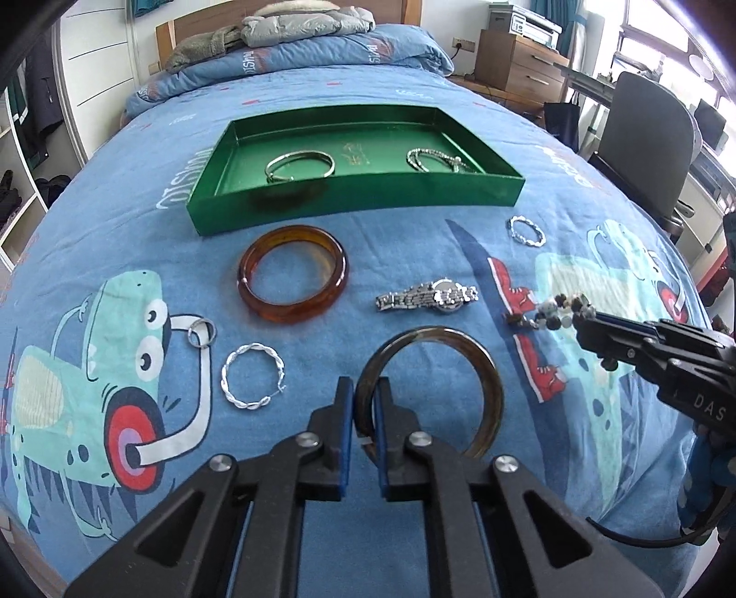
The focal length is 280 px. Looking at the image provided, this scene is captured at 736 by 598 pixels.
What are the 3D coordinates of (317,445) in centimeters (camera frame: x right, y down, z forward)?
(-1.4, 4.1, 7.8)

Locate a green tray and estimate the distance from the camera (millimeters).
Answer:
[349,202], 214 millimeters

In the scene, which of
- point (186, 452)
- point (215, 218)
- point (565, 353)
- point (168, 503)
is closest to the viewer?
point (168, 503)

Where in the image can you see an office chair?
(652, 137)

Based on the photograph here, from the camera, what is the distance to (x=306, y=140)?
11.94 inches

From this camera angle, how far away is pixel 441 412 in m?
0.142

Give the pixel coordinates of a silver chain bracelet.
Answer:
[437, 161]

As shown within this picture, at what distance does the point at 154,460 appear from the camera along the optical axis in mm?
117

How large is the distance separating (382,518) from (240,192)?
0.744 feet

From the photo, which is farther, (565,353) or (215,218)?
(215,218)

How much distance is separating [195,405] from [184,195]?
22.6 cm

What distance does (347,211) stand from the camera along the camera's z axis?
0.220 metres

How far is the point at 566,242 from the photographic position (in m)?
0.222

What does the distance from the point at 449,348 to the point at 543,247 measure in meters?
0.148

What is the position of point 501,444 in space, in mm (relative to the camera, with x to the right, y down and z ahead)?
(76, 75, 131)

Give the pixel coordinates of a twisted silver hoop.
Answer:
[250, 375]

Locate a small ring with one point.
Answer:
[201, 331]

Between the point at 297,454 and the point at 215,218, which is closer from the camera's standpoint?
the point at 297,454

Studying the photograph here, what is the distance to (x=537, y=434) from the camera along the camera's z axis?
133mm

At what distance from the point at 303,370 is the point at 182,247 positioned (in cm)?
15.4

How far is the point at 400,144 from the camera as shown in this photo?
304mm

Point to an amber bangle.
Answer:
(291, 272)

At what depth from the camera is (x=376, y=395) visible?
110 millimetres
